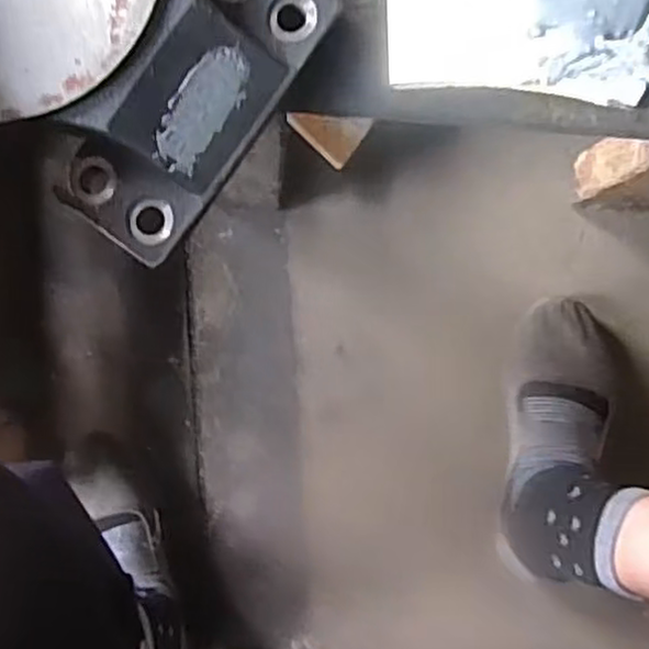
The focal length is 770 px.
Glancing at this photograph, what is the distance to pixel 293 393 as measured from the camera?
2.264 ft

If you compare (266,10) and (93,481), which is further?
(93,481)

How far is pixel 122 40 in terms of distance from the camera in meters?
0.311

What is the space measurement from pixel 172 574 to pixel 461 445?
0.279 m

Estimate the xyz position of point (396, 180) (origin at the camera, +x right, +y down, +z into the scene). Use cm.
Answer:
(6.0, -12.5, 67.8)

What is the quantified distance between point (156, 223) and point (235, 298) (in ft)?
1.115

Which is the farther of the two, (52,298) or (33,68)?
(52,298)

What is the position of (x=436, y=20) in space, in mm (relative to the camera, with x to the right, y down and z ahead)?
(49, -137, 353)

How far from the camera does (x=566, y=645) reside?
2.268 feet

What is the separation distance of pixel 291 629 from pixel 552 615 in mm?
222

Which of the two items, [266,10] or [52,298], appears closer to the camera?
[266,10]

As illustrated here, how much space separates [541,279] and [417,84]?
0.362 m

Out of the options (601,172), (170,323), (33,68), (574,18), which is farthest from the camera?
(170,323)

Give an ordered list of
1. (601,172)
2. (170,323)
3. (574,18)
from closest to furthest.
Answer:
(574,18) < (601,172) < (170,323)

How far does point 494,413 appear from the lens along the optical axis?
685mm

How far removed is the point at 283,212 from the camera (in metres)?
0.678

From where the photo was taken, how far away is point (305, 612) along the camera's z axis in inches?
27.51

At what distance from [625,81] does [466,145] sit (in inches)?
12.44

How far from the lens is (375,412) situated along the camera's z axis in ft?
2.271

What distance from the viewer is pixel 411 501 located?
692 millimetres

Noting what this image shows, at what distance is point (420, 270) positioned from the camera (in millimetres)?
689

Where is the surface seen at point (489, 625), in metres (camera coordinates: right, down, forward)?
(0.135, 0.254, 0.686)

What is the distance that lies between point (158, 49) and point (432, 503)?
1.606ft
